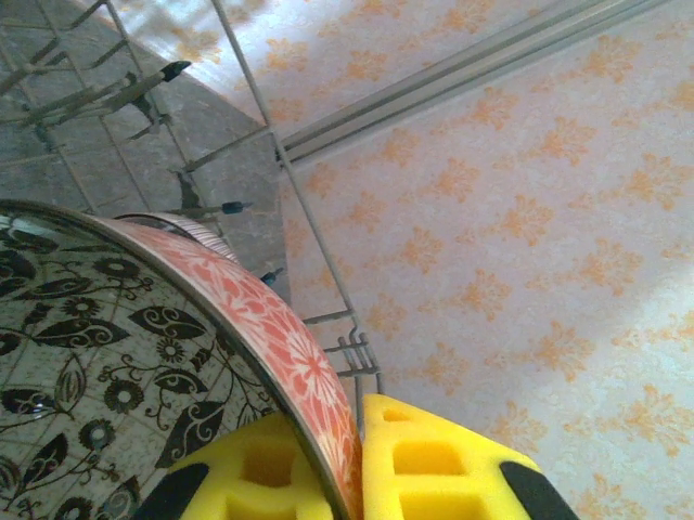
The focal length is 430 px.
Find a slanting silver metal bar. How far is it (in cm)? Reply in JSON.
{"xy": [567, 22], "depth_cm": 44.7}
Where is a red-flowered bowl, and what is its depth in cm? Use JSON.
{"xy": [283, 352], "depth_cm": 6.7}
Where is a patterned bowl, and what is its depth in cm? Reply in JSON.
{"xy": [145, 346], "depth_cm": 12.0}
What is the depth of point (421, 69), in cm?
52.1
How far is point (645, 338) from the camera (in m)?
0.389
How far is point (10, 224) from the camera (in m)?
0.082
